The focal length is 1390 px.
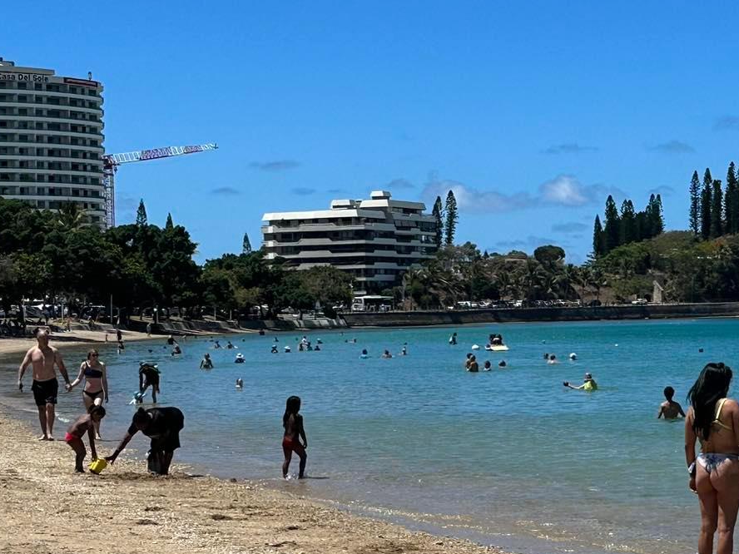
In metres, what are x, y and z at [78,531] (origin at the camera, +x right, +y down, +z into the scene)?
(-2.64, 2.34, 13.07)

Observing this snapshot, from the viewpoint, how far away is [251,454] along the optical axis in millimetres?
25016

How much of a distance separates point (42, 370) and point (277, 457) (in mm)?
4420

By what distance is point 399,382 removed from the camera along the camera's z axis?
5215cm

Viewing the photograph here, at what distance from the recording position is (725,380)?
399 inches

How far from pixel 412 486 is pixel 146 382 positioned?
13.2m

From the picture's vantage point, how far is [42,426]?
24.5m

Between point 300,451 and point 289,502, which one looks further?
point 300,451

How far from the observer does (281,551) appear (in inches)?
495

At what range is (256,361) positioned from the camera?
74.5 metres

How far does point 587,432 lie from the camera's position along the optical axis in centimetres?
2886

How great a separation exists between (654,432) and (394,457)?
22.6 ft

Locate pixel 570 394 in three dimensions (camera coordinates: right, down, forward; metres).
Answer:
(6.27, 3.68, 43.15)

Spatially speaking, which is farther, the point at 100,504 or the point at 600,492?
the point at 600,492

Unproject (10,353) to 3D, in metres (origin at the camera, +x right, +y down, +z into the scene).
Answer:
(-18.56, 4.05, 75.14)

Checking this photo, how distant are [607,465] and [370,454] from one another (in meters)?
4.64

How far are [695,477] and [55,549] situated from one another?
5.26 m

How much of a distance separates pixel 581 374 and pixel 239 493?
41.2m

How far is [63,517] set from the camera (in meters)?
14.1

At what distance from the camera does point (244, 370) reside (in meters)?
64.0
